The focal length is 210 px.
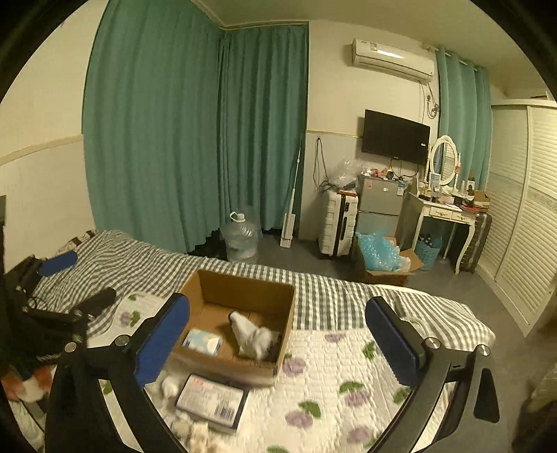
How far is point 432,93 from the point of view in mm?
1429

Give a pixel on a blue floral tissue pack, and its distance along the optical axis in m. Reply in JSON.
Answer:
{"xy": [204, 342], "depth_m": 0.372}

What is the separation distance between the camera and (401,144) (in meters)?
1.686

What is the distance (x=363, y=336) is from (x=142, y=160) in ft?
4.631

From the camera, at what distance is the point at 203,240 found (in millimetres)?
2029

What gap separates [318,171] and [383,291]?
167.6 cm

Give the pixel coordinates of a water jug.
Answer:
(240, 237)

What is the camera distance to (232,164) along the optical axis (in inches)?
84.47

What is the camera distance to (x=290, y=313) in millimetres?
365

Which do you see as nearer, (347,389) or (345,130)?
(347,389)

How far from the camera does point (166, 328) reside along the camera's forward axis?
0.080 m

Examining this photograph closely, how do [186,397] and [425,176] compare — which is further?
[425,176]

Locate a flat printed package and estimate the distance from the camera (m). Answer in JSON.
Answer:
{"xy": [211, 401], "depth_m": 0.250}

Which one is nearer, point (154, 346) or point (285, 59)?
point (154, 346)

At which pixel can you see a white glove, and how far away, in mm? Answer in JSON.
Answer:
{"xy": [253, 337], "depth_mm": 364}

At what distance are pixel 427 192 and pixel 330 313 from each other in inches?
71.99

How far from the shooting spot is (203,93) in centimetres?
155.6

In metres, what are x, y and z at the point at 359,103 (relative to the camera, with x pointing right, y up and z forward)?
(0.774, 1.247, 1.677)

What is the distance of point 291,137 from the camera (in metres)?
1.989

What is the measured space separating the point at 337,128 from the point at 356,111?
0.265 meters

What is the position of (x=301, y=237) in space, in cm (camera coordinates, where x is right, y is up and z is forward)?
(25.5, -4.2, 233.0)
